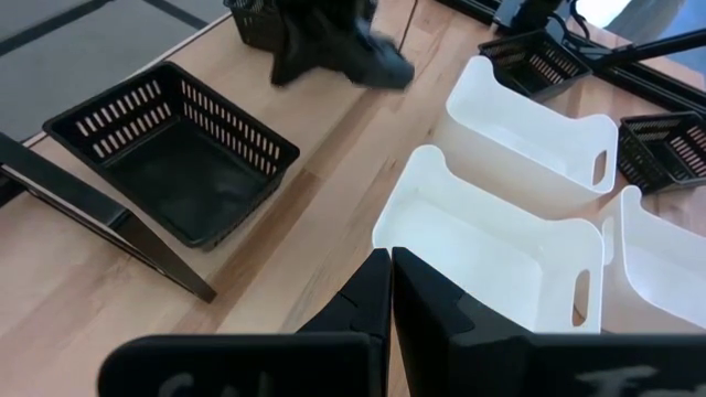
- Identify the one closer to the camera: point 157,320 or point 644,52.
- Point 157,320 is the nearer one.
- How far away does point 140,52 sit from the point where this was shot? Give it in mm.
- Roughly 1594 millimetres.
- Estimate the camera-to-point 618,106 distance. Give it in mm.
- 600 millimetres.
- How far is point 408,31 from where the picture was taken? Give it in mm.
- 592 millimetres from the camera.
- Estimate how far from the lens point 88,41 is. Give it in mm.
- It's roughly 1566 millimetres from the lens.
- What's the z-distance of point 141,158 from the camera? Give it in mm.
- About 333 millimetres.
